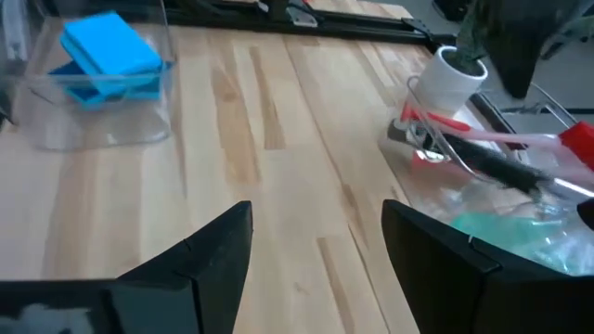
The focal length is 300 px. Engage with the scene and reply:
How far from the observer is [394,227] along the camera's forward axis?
9.6 cm

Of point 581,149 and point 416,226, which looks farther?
point 581,149

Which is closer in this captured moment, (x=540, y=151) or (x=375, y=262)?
(x=375, y=262)

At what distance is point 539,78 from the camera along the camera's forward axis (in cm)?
275.2

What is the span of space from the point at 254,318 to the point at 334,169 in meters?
0.21

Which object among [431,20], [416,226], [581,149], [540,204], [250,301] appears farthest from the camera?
[431,20]

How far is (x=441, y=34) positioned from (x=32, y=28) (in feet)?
2.48

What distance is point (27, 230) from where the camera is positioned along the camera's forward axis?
0.892 ft

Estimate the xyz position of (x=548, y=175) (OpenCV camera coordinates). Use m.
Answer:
(0.274, 0.012, 0.321)

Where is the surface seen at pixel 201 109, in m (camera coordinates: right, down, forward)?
(-0.128, -0.075, 0.413)

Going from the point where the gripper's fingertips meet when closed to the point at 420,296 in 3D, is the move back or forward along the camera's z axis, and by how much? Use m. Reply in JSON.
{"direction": "back", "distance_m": 0.027}

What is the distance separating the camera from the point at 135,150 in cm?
34.9

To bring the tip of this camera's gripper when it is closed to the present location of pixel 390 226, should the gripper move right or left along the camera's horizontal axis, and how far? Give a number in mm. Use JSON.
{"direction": "right", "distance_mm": 21}

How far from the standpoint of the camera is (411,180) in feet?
1.40

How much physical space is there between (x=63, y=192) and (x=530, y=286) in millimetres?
370

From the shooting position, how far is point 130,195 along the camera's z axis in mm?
316

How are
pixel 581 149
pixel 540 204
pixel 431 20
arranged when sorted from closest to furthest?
pixel 540 204 < pixel 581 149 < pixel 431 20

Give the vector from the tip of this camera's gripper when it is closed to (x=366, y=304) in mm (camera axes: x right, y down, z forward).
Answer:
(62, 124, 196)

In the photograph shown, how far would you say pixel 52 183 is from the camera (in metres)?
0.30

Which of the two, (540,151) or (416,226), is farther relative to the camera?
(540,151)

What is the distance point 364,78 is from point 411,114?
0.19 metres

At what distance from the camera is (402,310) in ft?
1.02

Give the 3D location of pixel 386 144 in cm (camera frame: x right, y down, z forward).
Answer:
(13.9, -3.1, 46.0)

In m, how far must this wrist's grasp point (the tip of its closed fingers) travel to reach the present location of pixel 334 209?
0.26

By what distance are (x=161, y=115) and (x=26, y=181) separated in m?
0.15

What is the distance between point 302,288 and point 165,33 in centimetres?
44.9

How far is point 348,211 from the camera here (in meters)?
0.37
